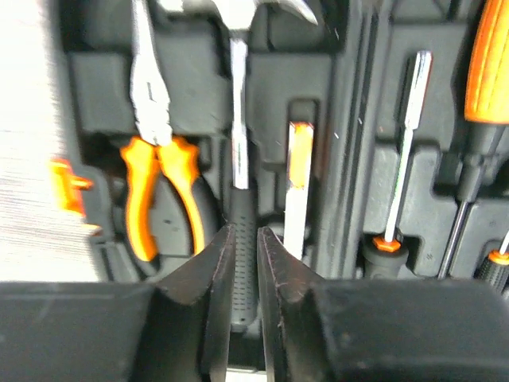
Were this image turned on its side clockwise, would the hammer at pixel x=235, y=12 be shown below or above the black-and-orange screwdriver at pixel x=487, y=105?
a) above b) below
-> a
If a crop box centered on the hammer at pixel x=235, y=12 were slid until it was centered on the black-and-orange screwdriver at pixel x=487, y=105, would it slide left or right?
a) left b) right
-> b
